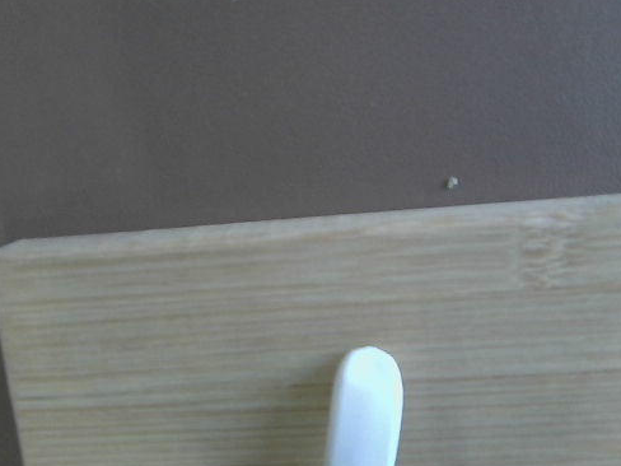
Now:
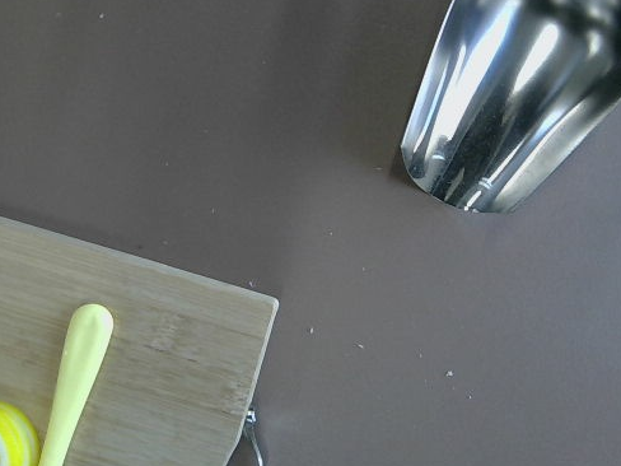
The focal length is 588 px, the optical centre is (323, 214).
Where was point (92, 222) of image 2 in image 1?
out of view
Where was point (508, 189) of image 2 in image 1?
out of view
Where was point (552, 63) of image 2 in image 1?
out of view
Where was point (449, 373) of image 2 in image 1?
out of view
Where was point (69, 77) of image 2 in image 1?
out of view
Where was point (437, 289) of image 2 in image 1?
out of view
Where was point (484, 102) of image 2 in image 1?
out of view
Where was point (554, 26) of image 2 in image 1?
out of view
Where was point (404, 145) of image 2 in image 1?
out of view
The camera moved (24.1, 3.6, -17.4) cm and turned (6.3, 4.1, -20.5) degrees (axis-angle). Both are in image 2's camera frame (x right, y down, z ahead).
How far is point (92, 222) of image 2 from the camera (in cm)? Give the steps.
In image 1: out of view, so can't triangulate
Estimated depth: about 33.3 cm
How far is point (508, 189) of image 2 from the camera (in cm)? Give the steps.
In image 1: out of view, so can't triangulate
Estimated depth: about 30.9 cm
